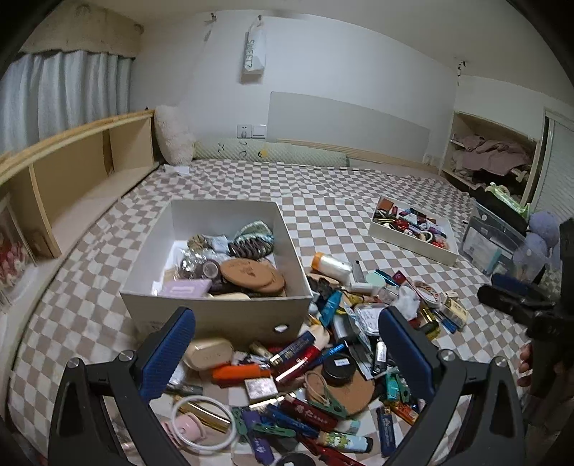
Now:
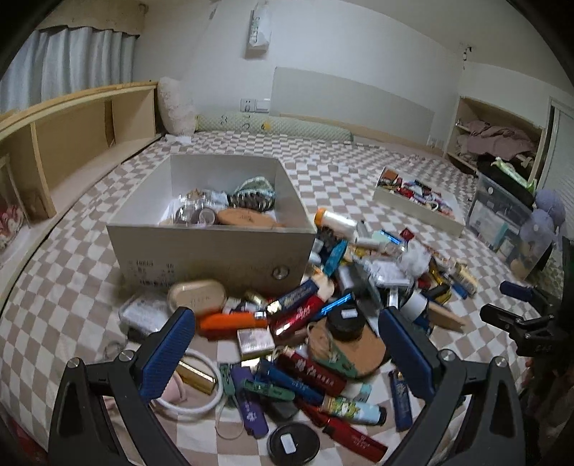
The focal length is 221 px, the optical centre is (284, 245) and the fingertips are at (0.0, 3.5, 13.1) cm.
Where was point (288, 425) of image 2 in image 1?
[290, 454]
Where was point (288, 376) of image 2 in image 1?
[290, 417]
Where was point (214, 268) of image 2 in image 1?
[222, 326]
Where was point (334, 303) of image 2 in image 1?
[329, 351]
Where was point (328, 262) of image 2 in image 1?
[324, 312]
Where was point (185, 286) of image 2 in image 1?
[198, 346]
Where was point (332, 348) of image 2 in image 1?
[325, 395]
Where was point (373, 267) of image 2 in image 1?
[364, 315]
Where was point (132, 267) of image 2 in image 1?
[146, 325]
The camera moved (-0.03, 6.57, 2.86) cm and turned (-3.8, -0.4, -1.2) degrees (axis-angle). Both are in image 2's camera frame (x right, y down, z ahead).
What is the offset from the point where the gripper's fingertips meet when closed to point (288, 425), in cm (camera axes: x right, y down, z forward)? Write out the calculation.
Match in image 1: (290, 454)
Lens distortion: too large to triangulate
Depth by eye ≈ 15.9 cm
Right of the camera ≈ 0.3 cm
Down from the camera ≈ 17.2 cm
From the fingertips = (right, down, depth) - fingertips = (0.3, 17.2, 15.9) - (0.0, 3.5, 13.1) = (0.3, 13.7, 2.8) cm
Between the fingers? no
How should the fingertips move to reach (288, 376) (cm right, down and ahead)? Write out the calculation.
Match in image 1: (290, 417)
Lens distortion: too large to triangulate
Depth by eye ≈ 19.7 cm
Right of the camera ≈ 0.4 cm
Down from the camera ≈ 13.4 cm
From the fingertips = (right, down, depth) - fingertips = (0.4, 13.4, 19.7) - (0.0, 3.5, 13.1) = (0.4, 9.9, 6.6) cm
Between the fingers? no
